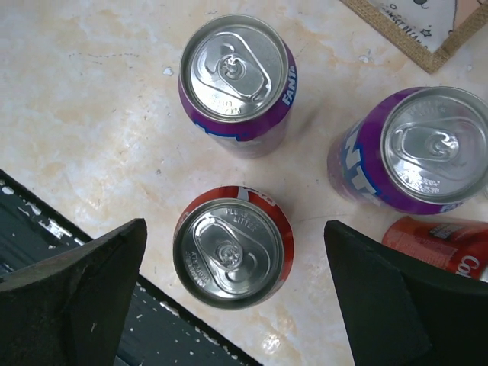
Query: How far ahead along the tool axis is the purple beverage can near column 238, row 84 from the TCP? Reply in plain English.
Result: In the pointing direction, the distance still to close between the jaws and the purple beverage can near column 238, row 84 is 5.2 centimetres.
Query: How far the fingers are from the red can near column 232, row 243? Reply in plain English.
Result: The straight-line distance between the gripper tips and the red can near column 232, row 243 is 0.9 centimetres.
